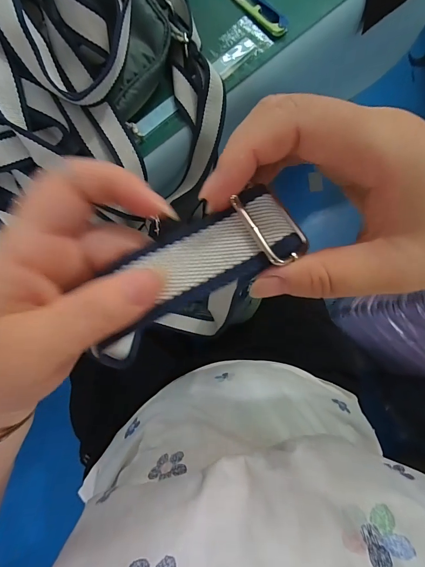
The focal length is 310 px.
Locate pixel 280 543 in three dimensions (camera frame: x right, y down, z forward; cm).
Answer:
(4.4, 16.6, 20.1)

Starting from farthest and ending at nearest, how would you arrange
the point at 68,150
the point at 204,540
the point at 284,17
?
the point at 284,17 > the point at 68,150 > the point at 204,540

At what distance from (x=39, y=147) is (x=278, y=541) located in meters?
0.375

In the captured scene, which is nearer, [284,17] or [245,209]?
[245,209]

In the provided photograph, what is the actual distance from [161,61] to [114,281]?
0.332 m

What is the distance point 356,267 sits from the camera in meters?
0.121

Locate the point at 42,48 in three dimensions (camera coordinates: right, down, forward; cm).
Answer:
(-15.9, -22.1, 28.8)

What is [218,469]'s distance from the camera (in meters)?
0.239

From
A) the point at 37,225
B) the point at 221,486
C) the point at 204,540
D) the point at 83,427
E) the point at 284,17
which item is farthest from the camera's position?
the point at 83,427

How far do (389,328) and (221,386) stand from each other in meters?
0.561

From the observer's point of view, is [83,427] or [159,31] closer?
[159,31]

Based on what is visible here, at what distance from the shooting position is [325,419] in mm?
355

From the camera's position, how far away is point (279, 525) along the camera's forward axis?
8.18 inches

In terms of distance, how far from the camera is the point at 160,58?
33.7 cm

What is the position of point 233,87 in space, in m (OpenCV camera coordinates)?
(0.026, -0.236, 0.362)

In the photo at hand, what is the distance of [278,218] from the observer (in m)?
0.131

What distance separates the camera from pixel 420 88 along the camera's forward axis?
1.198 metres

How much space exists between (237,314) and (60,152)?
28.6cm

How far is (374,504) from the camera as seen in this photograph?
18.9 cm

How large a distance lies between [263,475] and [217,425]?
0.100 m

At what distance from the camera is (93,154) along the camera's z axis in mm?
330

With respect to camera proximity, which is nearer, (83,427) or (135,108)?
(135,108)

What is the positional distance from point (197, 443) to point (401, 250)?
0.280m
